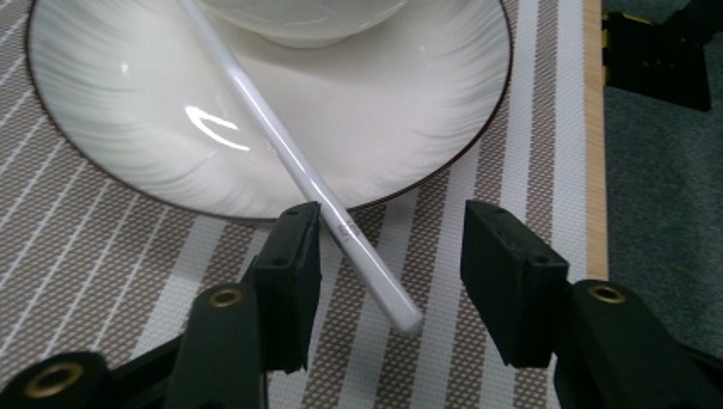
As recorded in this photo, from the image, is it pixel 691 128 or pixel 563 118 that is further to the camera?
pixel 691 128

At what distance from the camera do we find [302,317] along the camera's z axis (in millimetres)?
72

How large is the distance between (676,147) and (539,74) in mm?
1123

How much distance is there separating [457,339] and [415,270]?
1.12 inches

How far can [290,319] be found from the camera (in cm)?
7.0

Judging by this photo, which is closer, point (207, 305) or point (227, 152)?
point (207, 305)

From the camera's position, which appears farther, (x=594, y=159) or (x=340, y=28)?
(x=594, y=159)

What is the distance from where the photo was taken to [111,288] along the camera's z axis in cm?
12.6

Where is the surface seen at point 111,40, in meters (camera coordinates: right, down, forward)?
(-0.103, -0.069, 0.152)

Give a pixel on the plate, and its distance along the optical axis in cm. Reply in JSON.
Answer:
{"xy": [169, 171], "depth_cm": 13.1}

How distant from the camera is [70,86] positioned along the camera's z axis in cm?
13.1

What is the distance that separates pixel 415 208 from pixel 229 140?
0.079 metres

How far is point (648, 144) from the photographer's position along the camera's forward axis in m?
0.994

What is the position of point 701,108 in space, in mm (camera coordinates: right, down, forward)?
(991, -283, 1066)

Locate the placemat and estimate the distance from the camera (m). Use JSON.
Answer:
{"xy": [103, 273], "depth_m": 0.128}

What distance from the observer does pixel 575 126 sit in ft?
0.576

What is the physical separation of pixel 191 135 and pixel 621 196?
105.0 centimetres

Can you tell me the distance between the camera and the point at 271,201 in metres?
0.118

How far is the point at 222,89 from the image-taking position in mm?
156
